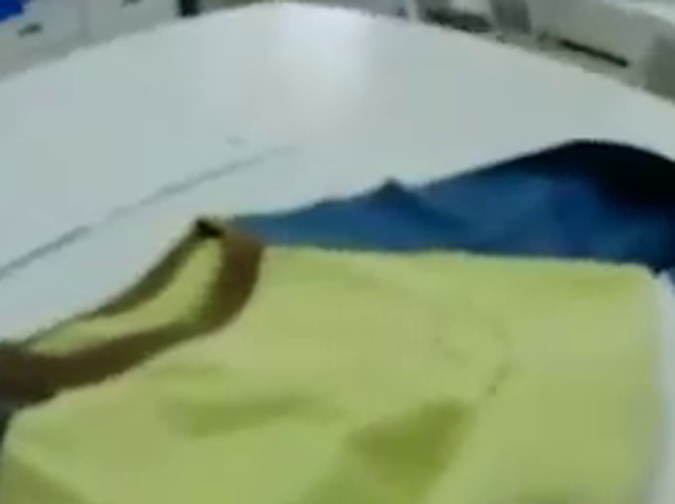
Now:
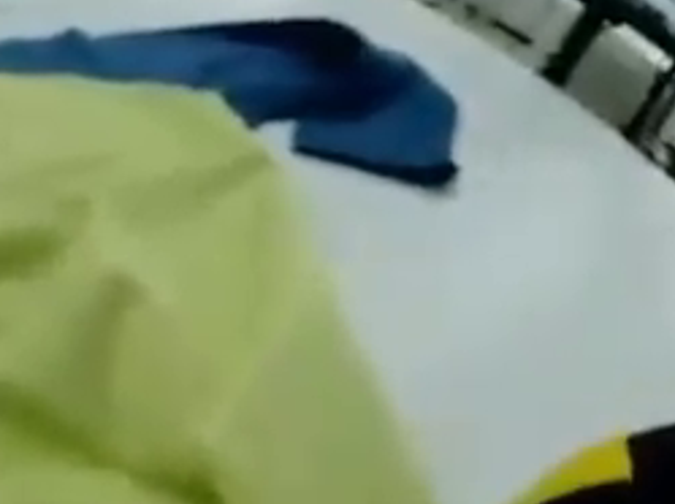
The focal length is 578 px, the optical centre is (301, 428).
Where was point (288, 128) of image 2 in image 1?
[669, 285]
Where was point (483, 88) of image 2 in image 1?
out of view
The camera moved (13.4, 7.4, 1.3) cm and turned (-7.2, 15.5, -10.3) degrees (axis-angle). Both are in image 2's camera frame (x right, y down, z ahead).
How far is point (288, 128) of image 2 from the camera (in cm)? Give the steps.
Match in image 1: (669, 285)
Lens distortion: too large to triangulate
Depth: about 26.4 cm
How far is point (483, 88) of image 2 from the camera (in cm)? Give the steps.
Match in image 1: out of view, so can't triangulate
Depth: about 39.6 cm
